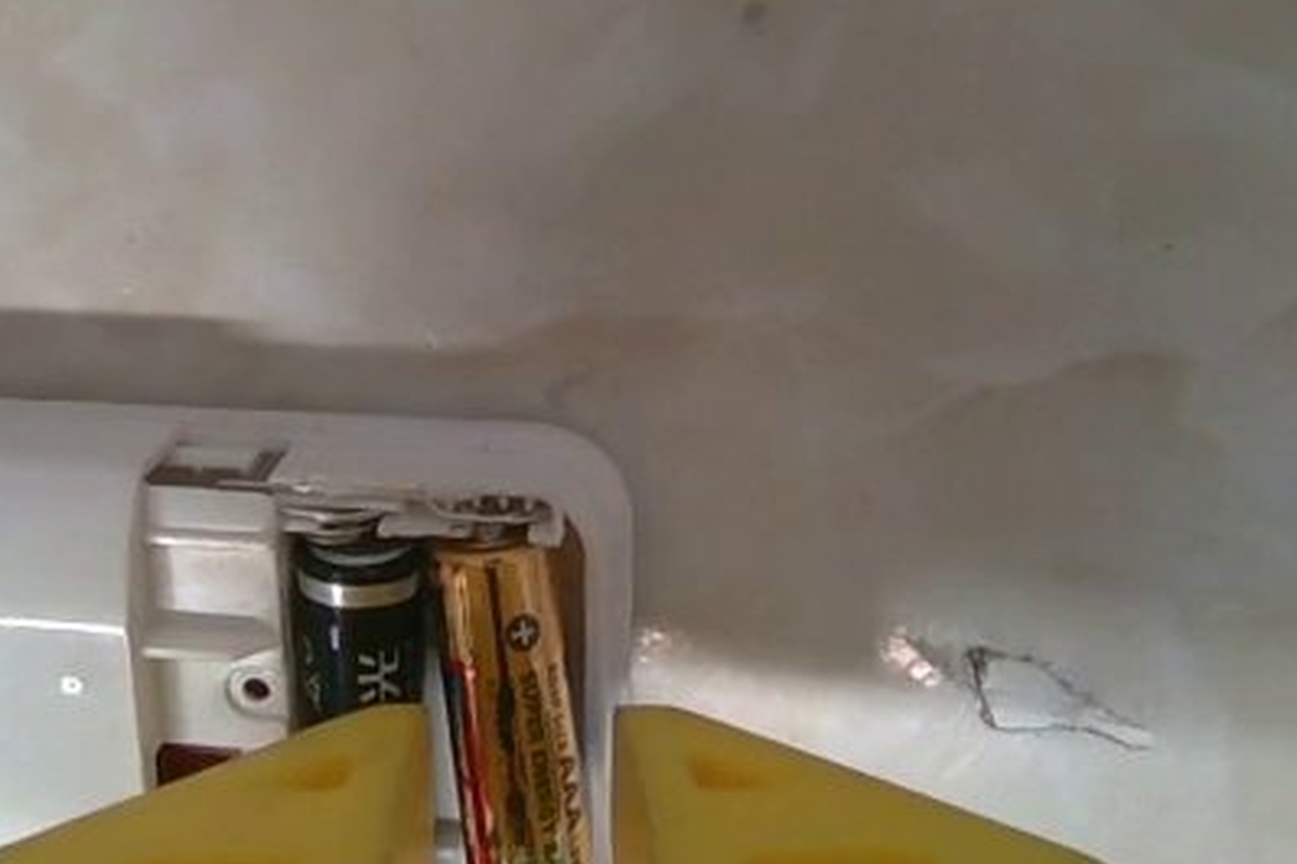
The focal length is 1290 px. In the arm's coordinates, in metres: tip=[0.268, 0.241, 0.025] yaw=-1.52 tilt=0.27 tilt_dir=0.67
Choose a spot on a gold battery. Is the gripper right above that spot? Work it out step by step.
Gold battery: pixel (532, 793)
Where the gripper would land: (526, 758)
Gap right in the picture ~ 0.001 m
Gap up in the picture ~ -0.003 m
Picture right, in the arm's axes = (cos(yaw), sin(yaw)) = (cos(-1.52), sin(-1.52)) = (0.051, -0.999)
Picture up, in the arm's axes = (-sin(yaw), cos(yaw)) = (0.999, 0.051)
Move = gap right * picture right + gap up * picture up = 0.001 * (0.051, -0.999) + (-0.003) * (0.999, 0.051) = (-0.003, -0.001) m
New position = tip + move = (0.268, 0.241) + (-0.003, -0.001) = (0.265, 0.240) m
Length of the move = sqrt((-0.003)**2 + (-0.001)**2) = 0.003 m
Lined up (within 0.02 m)? 0.003 < 0.02, so yes
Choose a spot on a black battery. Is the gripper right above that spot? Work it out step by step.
Black battery: pixel (347, 647)
Where the gripper would land: (526, 758)
Gap right in the picture ~ -0.014 m
Gap up in the picture ~ 0.008 m
Picture right, in the arm's axes = (cos(yaw), sin(yaw)) = (cos(-1.52), sin(-1.52)) = (0.051, -0.999)
Picture up, in the arm's axes = (-sin(yaw), cos(yaw)) = (0.999, 0.051)
Move = gap right * picture right + gap up * picture up = -0.014 * (0.051, -0.999) + 0.008 * (0.999, 0.051) = (0.007, 0.014) m
New position = tip + move = (0.268, 0.241) + (0.007, 0.014) = (0.275, 0.255) m
Length of the move = sqrt(0.007**2 + 0.014**2) = 0.016 m
Lined up (within 0.02 m)? 0.016 < 0.02, so yes
